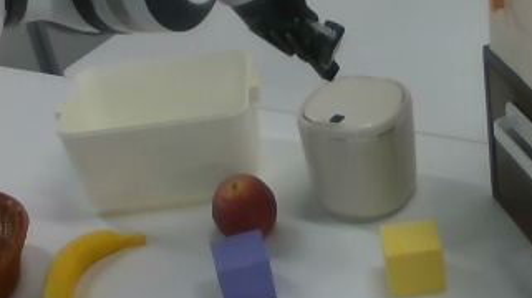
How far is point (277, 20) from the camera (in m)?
1.015
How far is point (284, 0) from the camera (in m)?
1.004
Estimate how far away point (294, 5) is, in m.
1.016
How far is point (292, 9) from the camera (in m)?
1.016
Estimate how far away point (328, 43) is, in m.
1.037
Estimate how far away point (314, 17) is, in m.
1.041
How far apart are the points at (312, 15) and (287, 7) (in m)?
0.037
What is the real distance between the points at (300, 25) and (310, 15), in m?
0.016
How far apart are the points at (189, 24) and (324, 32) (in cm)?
19.2
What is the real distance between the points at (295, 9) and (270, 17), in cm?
2.8
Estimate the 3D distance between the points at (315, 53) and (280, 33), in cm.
4.5
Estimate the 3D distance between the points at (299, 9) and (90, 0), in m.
0.225
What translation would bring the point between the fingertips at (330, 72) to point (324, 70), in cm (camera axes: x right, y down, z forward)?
-0.7, 0.1, -2.2
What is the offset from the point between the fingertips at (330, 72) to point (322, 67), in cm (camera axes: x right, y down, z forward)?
-0.9, -0.3, -2.6
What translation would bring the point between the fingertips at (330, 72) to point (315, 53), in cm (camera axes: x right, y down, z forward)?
-1.5, -1.4, -5.2
